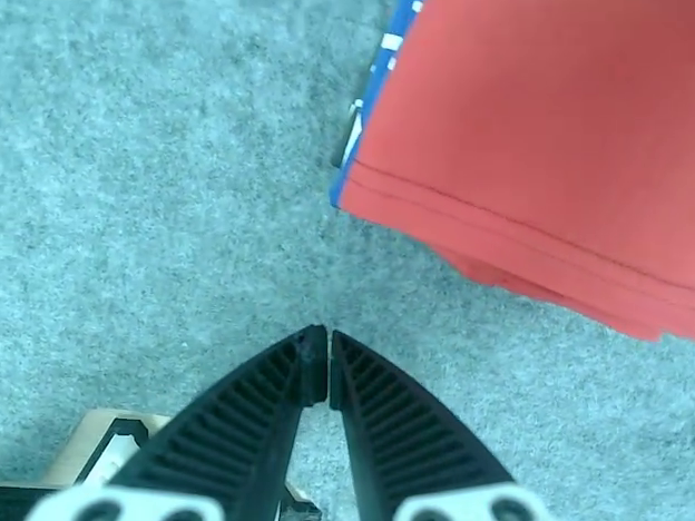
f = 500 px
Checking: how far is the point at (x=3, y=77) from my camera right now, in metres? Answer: about 0.205 m
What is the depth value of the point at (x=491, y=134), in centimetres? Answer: about 16.9 cm
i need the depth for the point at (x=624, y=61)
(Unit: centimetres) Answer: about 15.8 cm
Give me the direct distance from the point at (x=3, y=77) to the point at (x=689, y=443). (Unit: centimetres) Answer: about 37.8 cm
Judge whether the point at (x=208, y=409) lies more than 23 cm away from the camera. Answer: no
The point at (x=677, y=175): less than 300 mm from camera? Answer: yes
